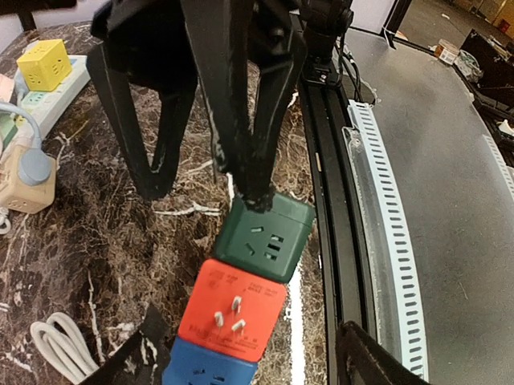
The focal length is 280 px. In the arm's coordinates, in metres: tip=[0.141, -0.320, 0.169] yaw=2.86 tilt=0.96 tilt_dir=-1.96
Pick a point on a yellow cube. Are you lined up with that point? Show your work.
Yellow cube: pixel (45, 66)
Going straight down, the gripper lands at: (236, 340)
Error right in the picture ≈ -0.281 m
Error up in the picture ≈ 0.303 m
Picture right, in the arm's axes = (cos(yaw), sin(yaw)) = (cos(2.86), sin(2.86)) = (-0.961, 0.278)
Picture up, in the arm's axes = (-sin(yaw), cos(yaw)) = (-0.278, -0.961)
Move = error right * picture right + error up * picture up = -0.281 * (-0.961, 0.278) + 0.303 * (-0.278, -0.961) = (0.186, -0.369) m
Goal = tip + move = (0.141, -0.320) + (0.186, -0.369) = (0.327, -0.689) m
Distance to move = sqrt(0.186^2 + (-0.369)^2) = 0.413 m
Lined up (within 0.02 m)? 0.413 >= 0.02, so no
